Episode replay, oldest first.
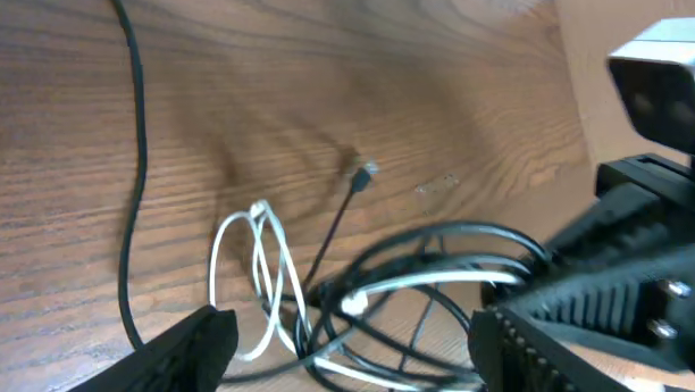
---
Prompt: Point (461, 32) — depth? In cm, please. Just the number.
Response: 51.4

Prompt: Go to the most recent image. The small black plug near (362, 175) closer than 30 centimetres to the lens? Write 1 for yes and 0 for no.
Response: 0

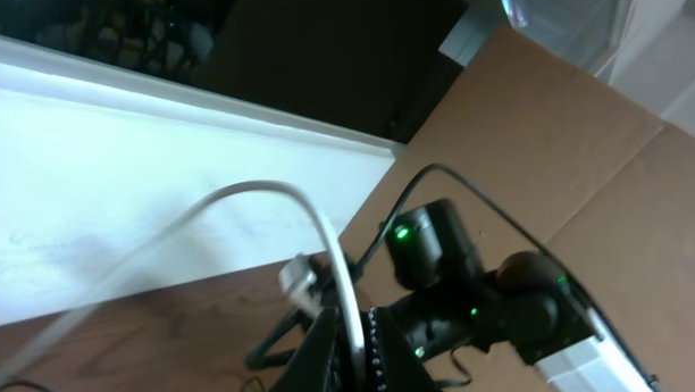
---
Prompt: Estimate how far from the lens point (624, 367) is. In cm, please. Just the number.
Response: 27.2

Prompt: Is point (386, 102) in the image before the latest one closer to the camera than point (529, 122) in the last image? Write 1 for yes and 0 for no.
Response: 1

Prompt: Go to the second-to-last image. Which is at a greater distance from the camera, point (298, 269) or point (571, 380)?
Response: point (298, 269)

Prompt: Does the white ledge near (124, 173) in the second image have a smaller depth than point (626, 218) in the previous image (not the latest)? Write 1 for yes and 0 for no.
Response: 0

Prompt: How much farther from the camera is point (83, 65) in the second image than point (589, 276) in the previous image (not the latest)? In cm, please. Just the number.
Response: 25.7

